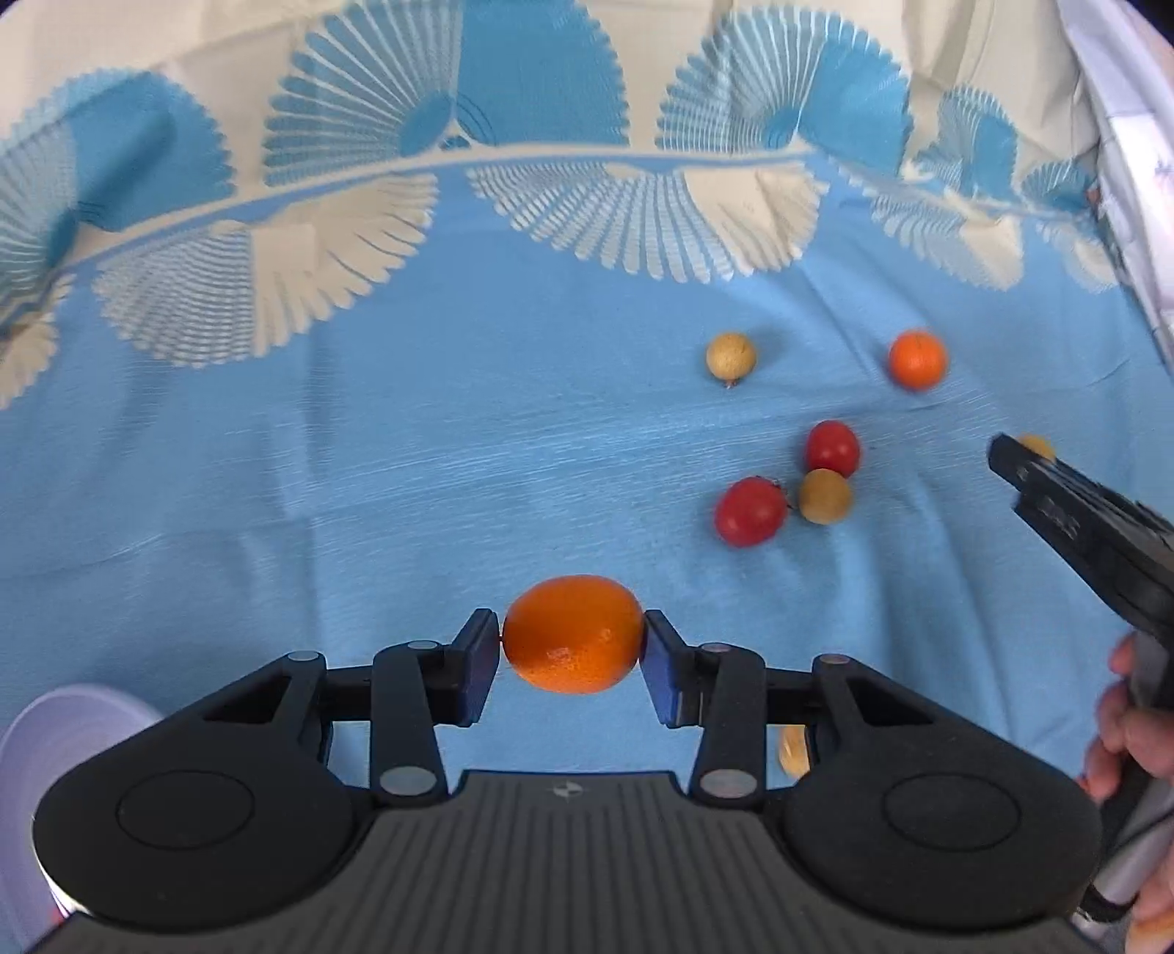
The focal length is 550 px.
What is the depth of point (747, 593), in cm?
22.5
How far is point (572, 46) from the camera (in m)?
0.297
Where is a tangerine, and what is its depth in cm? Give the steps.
Location: (574, 635)
Opposite edges: (572, 575), (572, 694)
Size in pixels = 694 - 575 = 119 px
True size ≈ 3.0 cm
Distance = focal length * true size / size in pixels = 550 * 3.0 / 119 = 13.9 cm
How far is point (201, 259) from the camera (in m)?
0.276
